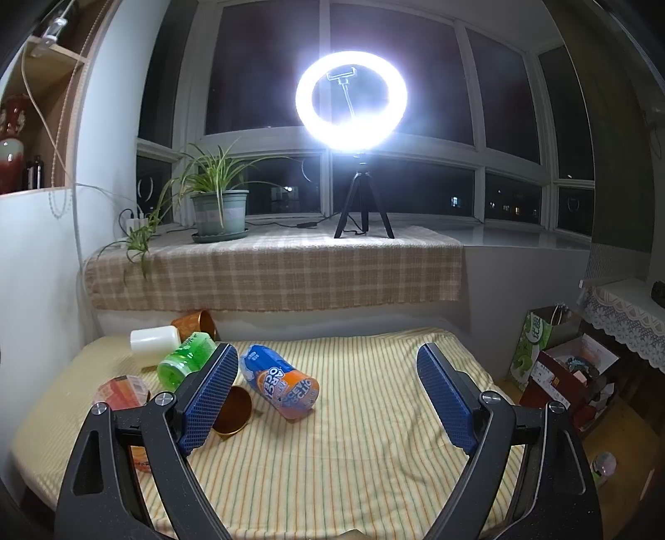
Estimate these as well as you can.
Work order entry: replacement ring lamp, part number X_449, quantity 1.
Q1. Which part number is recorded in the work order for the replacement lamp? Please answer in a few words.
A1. Part number X_449

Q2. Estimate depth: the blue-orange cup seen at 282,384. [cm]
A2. ~29.5 centimeters

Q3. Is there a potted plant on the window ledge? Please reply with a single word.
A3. Yes

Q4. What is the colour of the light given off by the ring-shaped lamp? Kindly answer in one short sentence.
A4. The light is white.

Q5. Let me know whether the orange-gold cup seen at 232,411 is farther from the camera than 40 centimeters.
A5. no

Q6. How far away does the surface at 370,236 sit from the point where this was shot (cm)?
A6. ~54.9 centimeters

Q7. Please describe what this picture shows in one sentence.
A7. A two-jawed gripper is positioned over a striped cloth holding several cups and containers, in front of a window ledge with a lit ring light and a green plant.

